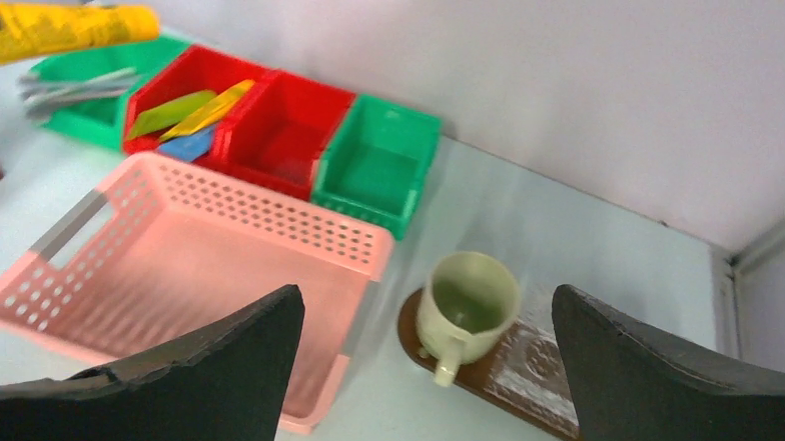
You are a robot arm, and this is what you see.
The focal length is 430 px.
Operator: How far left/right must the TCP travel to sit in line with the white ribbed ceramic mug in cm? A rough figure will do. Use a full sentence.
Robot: In the left-right direction, the white ribbed ceramic mug is displaced from the claw by 5 centimetres to the right.
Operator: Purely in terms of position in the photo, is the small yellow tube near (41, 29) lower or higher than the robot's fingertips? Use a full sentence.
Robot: In the photo, the small yellow tube near (41, 29) appears higher than the robot's fingertips.
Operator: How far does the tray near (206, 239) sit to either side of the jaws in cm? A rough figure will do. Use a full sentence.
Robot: The lateral offset of the tray near (206, 239) from the gripper fingertips is 26 centimetres to the left.
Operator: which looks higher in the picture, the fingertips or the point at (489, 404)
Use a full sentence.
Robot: The fingertips are higher in the picture.
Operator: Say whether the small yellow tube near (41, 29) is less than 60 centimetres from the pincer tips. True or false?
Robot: True
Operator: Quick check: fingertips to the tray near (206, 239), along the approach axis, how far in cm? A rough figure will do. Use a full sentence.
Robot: Projected onto the approach axis, the distance from the fingertips to the tray near (206, 239) comes to 24 centimetres.
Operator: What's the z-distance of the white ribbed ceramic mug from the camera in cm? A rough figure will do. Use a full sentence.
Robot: The depth at the white ribbed ceramic mug is 46 centimetres.
